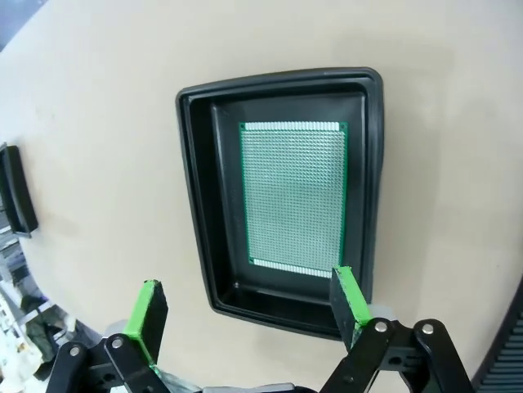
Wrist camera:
The span of the green board at (294, 197) from edge to edge is 8.0 cm.
Judging by eye, the black tray at (197, 205) is 22.2 cm from the camera.
